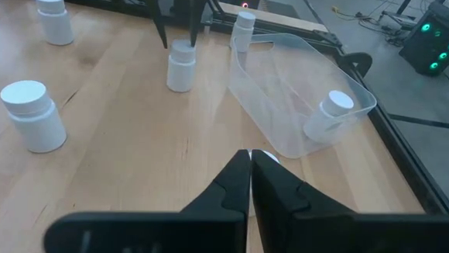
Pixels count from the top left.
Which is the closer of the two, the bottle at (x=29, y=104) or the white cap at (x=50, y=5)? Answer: Looks like the bottle.
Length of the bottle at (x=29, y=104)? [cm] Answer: Somewhere around 7.5 cm.
